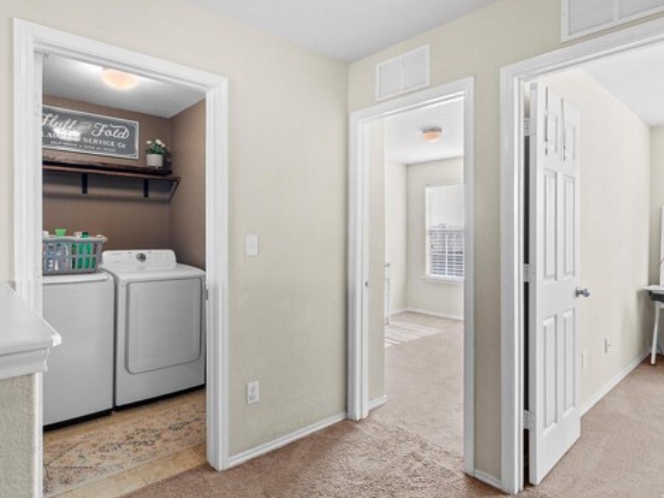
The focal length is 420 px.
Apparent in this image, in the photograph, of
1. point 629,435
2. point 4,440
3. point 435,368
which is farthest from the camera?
point 435,368

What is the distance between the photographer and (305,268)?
2.62 m

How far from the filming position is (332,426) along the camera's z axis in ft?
9.09

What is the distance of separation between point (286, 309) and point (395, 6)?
174 cm

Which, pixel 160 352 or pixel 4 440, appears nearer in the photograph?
pixel 4 440

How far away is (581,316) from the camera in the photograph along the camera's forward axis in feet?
9.50

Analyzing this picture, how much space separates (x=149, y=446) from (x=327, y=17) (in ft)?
8.74

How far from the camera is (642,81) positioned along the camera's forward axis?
3.27 metres

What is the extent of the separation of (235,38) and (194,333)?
2.17 metres

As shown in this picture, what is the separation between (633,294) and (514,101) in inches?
122

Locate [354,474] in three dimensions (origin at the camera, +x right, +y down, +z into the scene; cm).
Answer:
(12, 119, 222)

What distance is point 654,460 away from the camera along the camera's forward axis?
243cm

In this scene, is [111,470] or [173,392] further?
[173,392]

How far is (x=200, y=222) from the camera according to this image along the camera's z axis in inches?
142

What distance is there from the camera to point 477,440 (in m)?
2.22

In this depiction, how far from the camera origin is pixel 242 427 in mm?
2324

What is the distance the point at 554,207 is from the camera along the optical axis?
7.59 ft

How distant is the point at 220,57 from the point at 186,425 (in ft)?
7.63

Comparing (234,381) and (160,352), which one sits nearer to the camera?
(234,381)

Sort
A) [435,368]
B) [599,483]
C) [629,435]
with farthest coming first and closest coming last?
[435,368] > [629,435] > [599,483]

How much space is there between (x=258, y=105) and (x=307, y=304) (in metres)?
1.24

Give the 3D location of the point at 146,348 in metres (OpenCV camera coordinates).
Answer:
(-1.37, 0.74, 3.01)

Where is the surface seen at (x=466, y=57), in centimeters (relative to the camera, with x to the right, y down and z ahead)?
(70, -101, 222)
